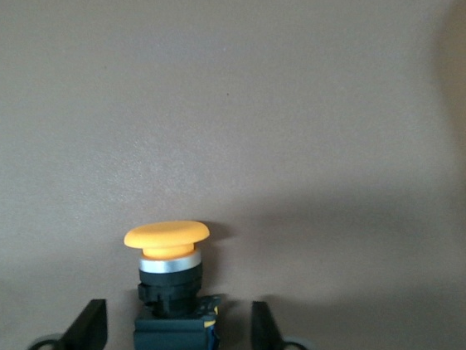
Measured from the fingertips, the yellow button at (171, 328) is 2.5 centimetres away.
